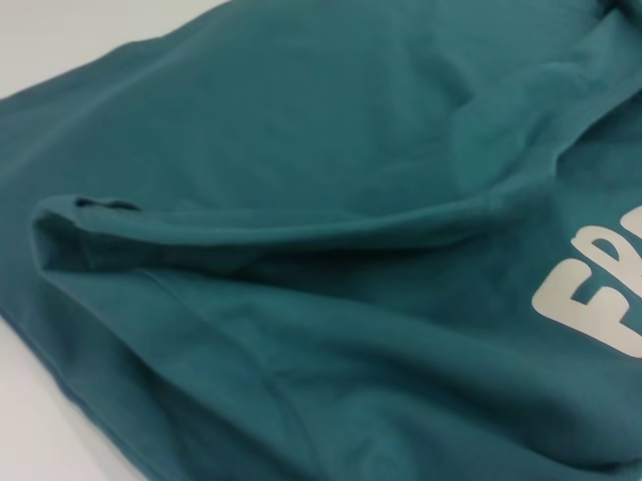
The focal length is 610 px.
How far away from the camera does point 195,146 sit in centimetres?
34.7

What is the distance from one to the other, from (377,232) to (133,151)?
154 mm

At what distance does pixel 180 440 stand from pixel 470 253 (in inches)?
5.95

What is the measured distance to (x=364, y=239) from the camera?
0.274 m

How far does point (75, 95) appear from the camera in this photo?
0.387 metres

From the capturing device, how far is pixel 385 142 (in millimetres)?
351

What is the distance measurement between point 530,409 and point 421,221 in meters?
0.095

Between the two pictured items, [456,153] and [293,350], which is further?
[456,153]

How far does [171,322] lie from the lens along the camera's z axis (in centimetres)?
24.5

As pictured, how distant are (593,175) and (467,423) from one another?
17.5 centimetres

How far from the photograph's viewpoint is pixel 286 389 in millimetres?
230

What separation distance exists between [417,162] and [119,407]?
0.649ft

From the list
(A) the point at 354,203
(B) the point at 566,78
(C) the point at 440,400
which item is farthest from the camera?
(B) the point at 566,78

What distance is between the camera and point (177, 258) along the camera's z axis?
26.4 cm

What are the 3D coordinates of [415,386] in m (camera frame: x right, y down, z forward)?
(0.038, 0.053, 0.230)

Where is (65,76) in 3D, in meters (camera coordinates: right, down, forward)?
(-0.163, -0.110, 0.404)

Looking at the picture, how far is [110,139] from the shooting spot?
1.154 feet

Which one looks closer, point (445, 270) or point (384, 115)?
point (445, 270)

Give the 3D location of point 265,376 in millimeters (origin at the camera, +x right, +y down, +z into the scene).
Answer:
(-19, 51, 234)

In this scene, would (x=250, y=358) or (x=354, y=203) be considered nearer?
(x=250, y=358)

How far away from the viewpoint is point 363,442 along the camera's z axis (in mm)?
213

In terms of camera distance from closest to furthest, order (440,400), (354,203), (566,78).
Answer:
1. (440,400)
2. (354,203)
3. (566,78)

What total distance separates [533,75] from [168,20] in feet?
0.878
